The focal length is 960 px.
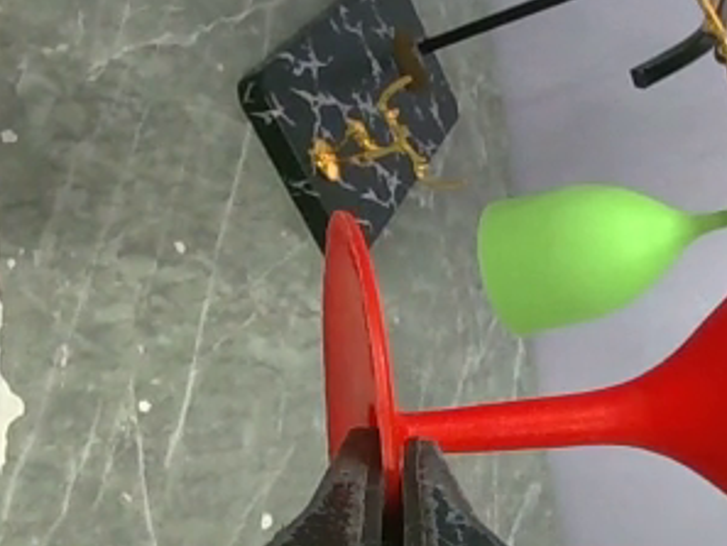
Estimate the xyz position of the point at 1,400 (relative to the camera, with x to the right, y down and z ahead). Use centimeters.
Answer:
(-15.4, 5.5, 41.0)

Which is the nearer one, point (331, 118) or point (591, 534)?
point (331, 118)

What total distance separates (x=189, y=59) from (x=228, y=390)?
0.640 feet

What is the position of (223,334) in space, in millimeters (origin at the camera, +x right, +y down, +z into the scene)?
(-78, 35, 541)

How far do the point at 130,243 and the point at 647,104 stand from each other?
62.1 cm

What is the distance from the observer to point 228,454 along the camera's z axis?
0.521 m

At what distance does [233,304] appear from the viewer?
0.555 m

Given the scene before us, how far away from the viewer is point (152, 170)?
52.4 cm

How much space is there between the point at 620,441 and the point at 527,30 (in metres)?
0.933

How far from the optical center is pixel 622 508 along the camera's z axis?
0.887 metres

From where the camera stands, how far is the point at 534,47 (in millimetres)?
1032

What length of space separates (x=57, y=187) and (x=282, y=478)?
20.8cm

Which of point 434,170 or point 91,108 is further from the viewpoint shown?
point 434,170

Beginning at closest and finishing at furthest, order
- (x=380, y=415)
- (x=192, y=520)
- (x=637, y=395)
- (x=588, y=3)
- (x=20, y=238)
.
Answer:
(x=380, y=415), (x=637, y=395), (x=20, y=238), (x=192, y=520), (x=588, y=3)

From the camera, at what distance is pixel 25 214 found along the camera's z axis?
0.445 m

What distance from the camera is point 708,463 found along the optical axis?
160mm

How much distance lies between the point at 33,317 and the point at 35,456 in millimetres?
62

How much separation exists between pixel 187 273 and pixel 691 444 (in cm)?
39.9

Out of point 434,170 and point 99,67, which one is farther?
point 434,170

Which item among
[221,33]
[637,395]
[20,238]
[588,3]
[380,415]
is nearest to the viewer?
[380,415]

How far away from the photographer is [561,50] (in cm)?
101.4

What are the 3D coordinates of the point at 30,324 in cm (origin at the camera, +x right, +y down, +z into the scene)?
(-14.8, 2.4, 43.3)

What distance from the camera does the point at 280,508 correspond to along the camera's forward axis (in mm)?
546
